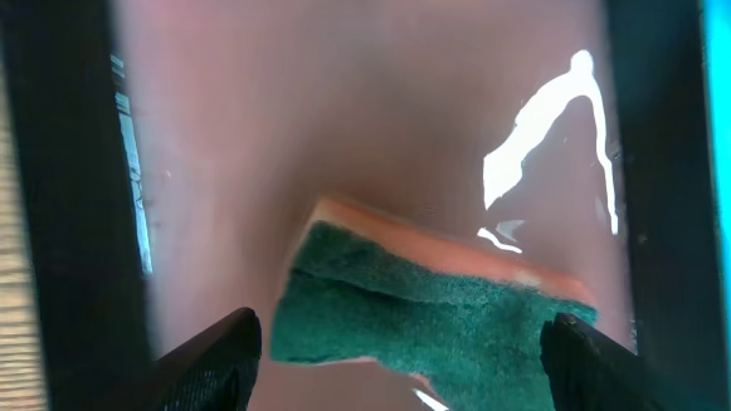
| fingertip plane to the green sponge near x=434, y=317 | 2.0 centimeters |
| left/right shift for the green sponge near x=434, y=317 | Right: 1.0 centimeters |
